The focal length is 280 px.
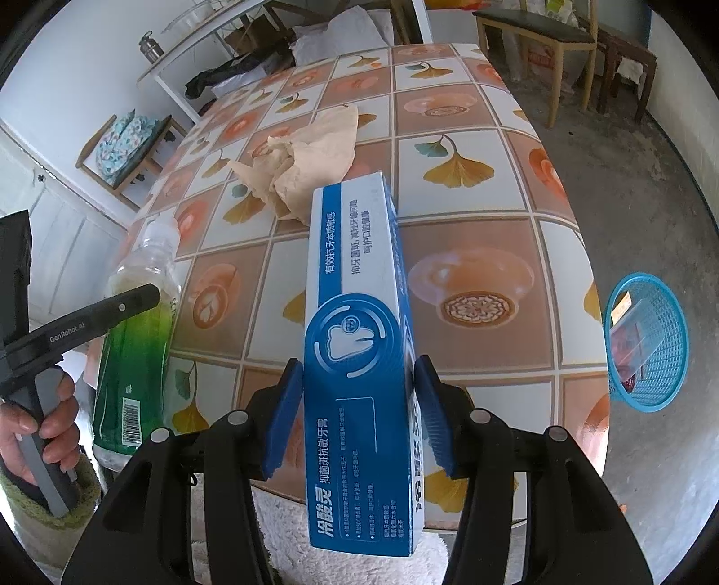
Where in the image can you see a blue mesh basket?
(647,341)

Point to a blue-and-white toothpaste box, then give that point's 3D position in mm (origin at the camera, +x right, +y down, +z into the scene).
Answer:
(354, 315), at (-1, 8, 117)

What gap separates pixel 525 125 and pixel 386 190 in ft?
0.564

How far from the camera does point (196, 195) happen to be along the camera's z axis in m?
0.297

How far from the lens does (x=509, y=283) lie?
0.138 meters

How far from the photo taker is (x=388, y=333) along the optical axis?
10.7 centimetres

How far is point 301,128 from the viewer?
0.826 feet

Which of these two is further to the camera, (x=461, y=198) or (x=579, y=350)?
(x=461, y=198)

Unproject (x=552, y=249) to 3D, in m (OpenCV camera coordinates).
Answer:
(0.120, -0.029, 0.136)

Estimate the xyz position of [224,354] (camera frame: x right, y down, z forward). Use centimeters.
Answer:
(-9.6, 4.2, 18.3)

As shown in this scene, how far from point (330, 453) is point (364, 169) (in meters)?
0.202

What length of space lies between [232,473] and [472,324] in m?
0.129

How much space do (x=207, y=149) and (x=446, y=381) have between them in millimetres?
459

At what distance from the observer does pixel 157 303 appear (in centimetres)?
17.4

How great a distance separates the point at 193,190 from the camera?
0.306 m

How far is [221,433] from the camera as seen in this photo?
0.064 meters

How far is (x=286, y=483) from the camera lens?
0.135 metres

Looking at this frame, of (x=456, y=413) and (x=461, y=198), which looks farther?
(x=461, y=198)

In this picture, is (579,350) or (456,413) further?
(579,350)
